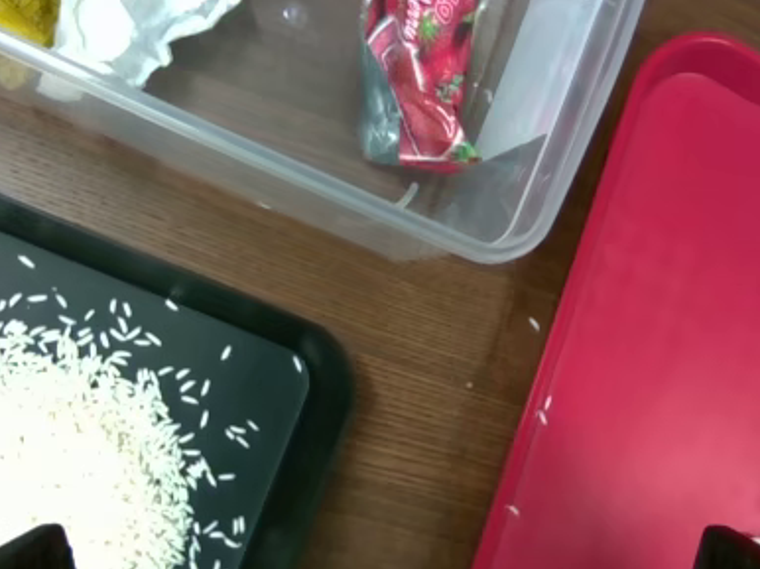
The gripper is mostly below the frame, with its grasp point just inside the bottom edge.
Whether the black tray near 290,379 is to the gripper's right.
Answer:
no
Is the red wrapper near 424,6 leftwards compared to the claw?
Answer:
no
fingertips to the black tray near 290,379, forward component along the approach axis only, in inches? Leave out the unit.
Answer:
6.1
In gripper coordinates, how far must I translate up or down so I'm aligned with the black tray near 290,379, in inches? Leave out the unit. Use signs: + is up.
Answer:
-2.4
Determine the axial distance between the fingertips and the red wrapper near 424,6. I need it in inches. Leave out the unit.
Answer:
8.3
